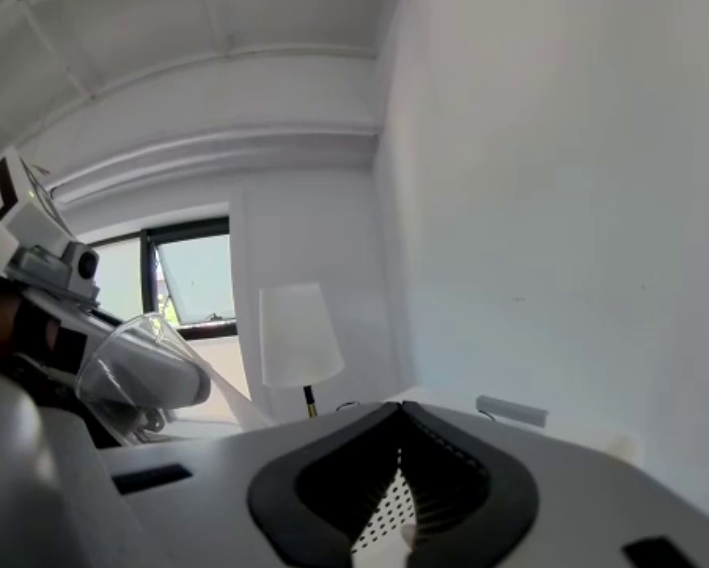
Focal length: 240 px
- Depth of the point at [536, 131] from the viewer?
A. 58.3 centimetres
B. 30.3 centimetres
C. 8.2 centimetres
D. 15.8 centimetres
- B
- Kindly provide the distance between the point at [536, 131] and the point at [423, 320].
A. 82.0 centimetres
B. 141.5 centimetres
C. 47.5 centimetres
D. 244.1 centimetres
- A
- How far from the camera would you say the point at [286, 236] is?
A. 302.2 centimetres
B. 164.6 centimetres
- B
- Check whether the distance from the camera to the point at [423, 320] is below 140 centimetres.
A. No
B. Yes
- B
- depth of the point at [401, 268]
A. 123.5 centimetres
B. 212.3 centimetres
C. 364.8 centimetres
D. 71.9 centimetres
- A
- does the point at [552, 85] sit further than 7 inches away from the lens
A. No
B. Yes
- B
